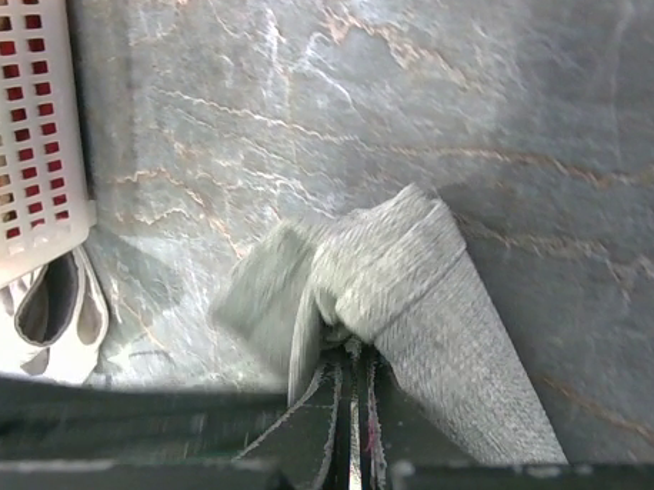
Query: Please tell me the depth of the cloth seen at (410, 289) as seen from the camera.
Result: Around 11.6cm
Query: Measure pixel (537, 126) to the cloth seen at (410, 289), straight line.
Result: Around 4.0cm
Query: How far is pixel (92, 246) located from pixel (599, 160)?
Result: Around 34.8cm
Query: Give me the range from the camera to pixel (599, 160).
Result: Around 9.6cm
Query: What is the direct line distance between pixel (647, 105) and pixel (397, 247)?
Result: Around 5.3cm
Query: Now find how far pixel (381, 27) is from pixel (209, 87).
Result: Around 8.9cm
